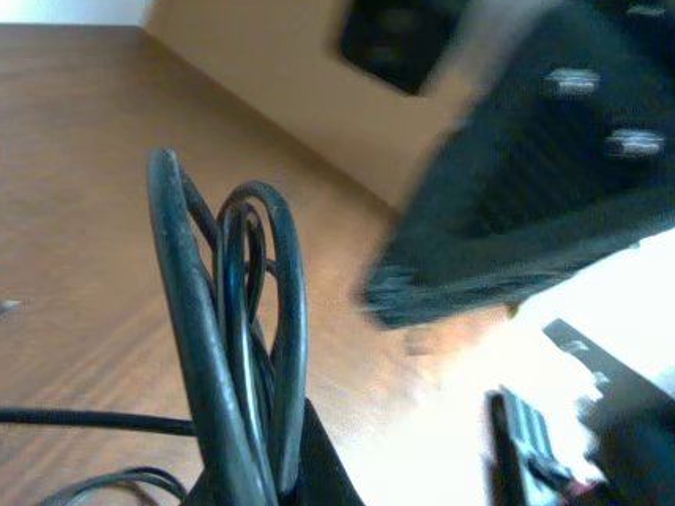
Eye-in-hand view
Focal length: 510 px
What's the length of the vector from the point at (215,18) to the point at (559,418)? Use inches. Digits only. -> 30.9
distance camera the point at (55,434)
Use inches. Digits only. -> 10.7
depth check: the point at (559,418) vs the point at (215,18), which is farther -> point at (215,18)
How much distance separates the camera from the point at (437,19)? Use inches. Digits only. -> 6.9
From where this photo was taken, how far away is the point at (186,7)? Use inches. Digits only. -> 33.4
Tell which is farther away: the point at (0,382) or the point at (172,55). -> point at (172,55)
